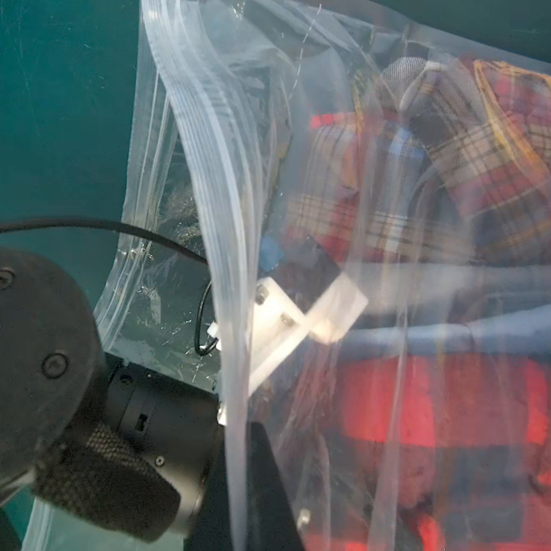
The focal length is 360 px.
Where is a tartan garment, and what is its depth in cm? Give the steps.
Pixel: (458, 179)
Endpoints: (518, 68), (518, 264)
Size in pixels = 264 - 68 = 196 px
Real size ≈ 14.3 cm
Depth = focal length × real size / size in pixels = 360 × 14.3 / 196 = 26.3 cm
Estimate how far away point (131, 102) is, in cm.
34.0
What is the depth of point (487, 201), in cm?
27.5
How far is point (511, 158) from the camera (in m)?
0.276
